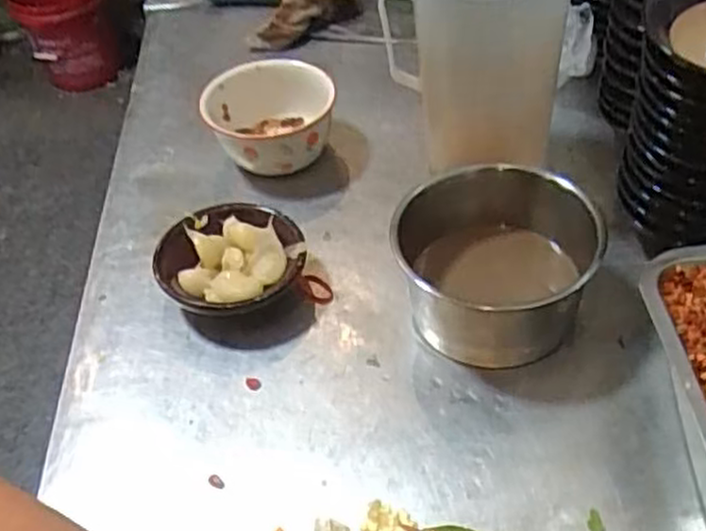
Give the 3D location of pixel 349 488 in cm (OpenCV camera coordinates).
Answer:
(-0.1, 15.5, 50.9)

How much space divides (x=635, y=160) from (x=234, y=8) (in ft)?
1.874

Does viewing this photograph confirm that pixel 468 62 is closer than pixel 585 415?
No

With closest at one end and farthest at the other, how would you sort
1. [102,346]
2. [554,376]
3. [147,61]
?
1. [554,376]
2. [102,346]
3. [147,61]

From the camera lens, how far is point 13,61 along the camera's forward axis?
8.047ft

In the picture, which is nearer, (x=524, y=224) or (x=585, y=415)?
(x=585, y=415)

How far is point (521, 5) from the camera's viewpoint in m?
0.566

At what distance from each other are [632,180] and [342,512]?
0.358 meters

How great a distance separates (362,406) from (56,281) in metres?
1.483

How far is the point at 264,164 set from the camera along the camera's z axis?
0.741 metres

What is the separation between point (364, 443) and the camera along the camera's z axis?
535mm

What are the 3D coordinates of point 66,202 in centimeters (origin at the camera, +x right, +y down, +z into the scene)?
(-73.6, -15.4, 205.9)

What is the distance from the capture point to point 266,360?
604mm

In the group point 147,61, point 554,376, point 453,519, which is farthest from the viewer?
point 147,61

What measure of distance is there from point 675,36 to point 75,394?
52.2 centimetres

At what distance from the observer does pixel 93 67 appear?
7.304 feet

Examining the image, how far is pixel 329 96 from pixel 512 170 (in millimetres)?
230

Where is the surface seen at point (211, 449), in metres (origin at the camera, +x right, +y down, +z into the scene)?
(-0.101, 0.135, 0.549)

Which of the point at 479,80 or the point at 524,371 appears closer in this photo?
the point at 524,371

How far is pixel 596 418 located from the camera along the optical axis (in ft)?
1.727

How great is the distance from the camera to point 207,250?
65.8 centimetres

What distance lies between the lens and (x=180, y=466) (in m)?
0.539

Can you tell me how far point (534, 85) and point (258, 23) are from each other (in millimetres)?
403
